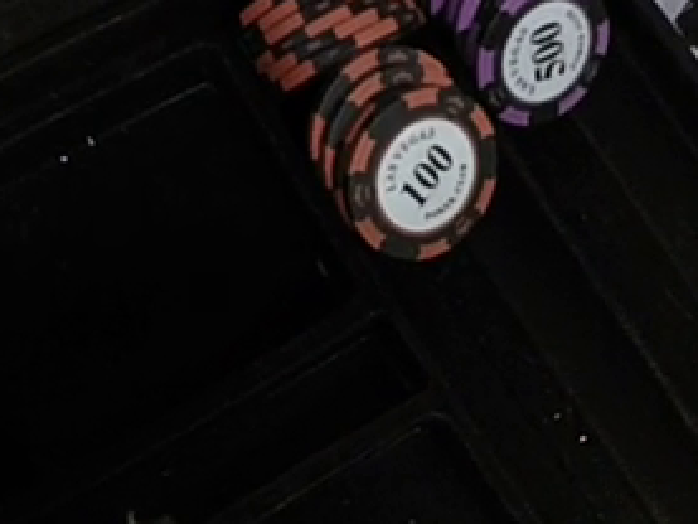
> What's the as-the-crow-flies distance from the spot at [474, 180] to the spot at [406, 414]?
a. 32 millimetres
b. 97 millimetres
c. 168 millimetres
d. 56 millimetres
d.
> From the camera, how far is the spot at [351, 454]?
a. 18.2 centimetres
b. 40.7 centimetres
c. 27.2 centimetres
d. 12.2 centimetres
a.
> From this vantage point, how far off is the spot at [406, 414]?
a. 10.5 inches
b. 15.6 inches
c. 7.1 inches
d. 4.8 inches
c.
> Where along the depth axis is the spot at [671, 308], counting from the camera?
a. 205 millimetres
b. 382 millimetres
a.
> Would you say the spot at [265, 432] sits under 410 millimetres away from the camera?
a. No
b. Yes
b.
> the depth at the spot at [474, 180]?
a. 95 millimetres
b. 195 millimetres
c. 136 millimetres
b.
